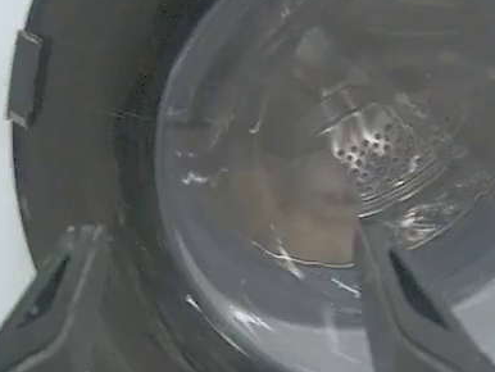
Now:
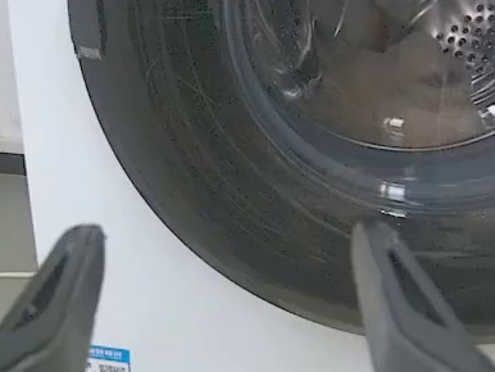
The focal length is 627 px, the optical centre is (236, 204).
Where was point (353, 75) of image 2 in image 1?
[264, 184]
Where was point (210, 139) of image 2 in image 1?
[121, 221]
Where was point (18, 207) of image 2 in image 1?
out of view
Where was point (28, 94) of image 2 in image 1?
out of view
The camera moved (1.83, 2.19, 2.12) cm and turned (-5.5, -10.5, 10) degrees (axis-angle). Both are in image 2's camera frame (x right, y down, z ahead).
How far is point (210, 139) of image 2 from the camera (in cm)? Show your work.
Match in image 1: (121, 221)
Lens distortion: small
Without the rotation = (121, 221) rotated by (5.5, 10.5, -10) degrees = (236, 171)
Parallax in y = 171 - 139 = 32 px
Pixels from centre = 171 - 204 = -33 px
Depth = (focal length * move down - pixels from centre * move ahead) / parallax = (627 * 2.19 - (-33) * 2.12) / 32 = (1373.13 - (-69.96)) / 32 = 1443.09 / 32 = 45.1 cm
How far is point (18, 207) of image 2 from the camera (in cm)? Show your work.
Match in image 1: out of view, so can't triangulate
Depth by eye: about 107.4 cm
